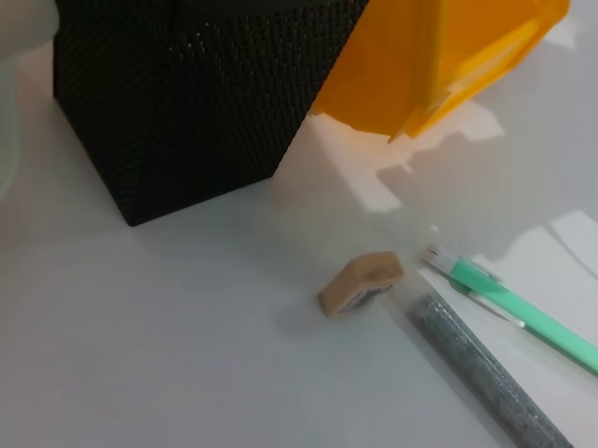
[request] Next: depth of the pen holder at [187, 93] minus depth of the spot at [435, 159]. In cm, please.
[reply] -14 centimetres
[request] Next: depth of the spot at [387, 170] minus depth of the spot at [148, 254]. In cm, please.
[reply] 7 centimetres
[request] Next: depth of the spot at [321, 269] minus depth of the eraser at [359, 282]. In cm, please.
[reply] 3 centimetres
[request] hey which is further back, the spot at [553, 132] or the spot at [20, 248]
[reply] the spot at [553, 132]
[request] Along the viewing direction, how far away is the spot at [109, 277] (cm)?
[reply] 21 centimetres
